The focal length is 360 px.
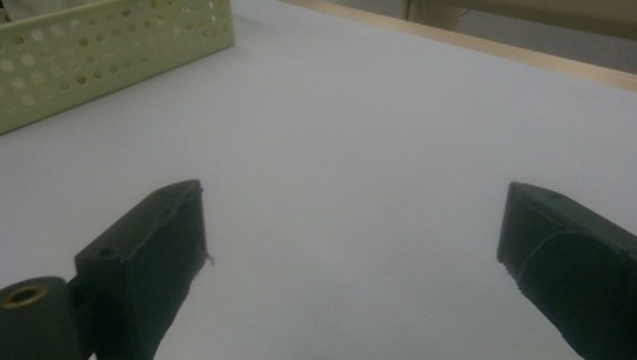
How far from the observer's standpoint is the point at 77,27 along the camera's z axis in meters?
0.309

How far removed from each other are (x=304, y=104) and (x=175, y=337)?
22.0 centimetres

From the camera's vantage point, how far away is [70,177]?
0.262 metres

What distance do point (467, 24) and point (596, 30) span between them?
0.595m

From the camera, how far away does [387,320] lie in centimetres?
17.5

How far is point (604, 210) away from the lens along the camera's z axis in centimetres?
22.3

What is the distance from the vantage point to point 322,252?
0.677 feet

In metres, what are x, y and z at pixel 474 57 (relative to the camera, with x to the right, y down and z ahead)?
(0.171, -0.135, 0.395)

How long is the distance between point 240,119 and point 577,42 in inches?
71.57

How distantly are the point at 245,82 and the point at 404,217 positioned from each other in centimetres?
22.5

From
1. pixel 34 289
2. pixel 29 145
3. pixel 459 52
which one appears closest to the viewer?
pixel 34 289

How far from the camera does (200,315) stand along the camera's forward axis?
0.179 metres

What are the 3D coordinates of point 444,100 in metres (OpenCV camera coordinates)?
(0.114, -0.072, 0.327)

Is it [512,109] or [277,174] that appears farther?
[512,109]

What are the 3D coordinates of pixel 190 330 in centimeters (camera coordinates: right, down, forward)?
(-6.1, 7.2, 17.4)

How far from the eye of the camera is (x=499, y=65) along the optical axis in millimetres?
379

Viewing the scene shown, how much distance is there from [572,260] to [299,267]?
14.5 cm

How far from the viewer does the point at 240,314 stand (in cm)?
18.0

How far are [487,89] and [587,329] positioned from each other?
314 millimetres

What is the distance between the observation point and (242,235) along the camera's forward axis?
8.53 inches

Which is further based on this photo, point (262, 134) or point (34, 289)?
point (262, 134)

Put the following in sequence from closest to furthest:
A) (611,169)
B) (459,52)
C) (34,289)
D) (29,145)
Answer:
(34,289)
(611,169)
(29,145)
(459,52)

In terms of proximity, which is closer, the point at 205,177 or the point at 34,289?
the point at 34,289
